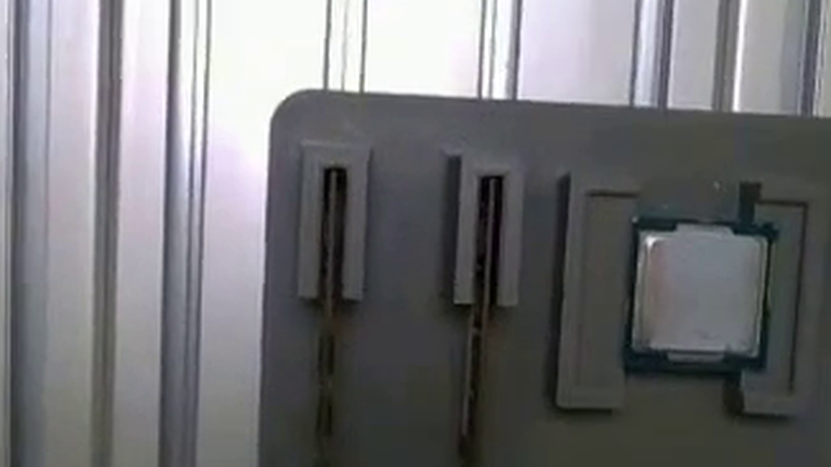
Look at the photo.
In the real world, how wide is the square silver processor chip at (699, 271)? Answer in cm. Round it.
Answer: Roughly 3 cm
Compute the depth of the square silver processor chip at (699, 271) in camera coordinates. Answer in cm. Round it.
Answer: Roughly 24 cm
